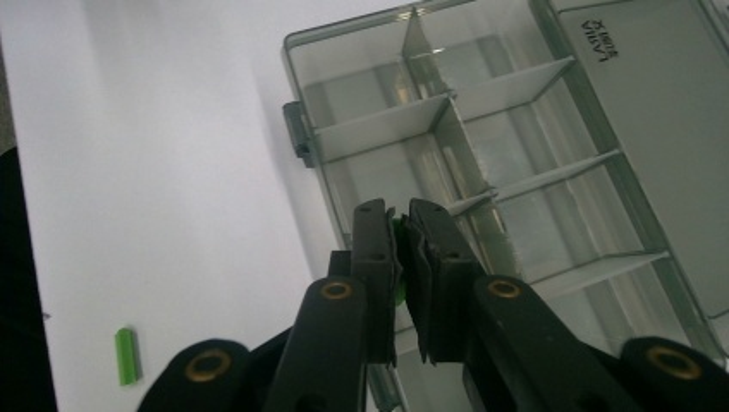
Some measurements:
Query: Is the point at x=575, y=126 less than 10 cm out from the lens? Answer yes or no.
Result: no
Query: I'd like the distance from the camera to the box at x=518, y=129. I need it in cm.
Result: 21.1
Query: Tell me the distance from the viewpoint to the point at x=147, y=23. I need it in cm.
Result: 21.4
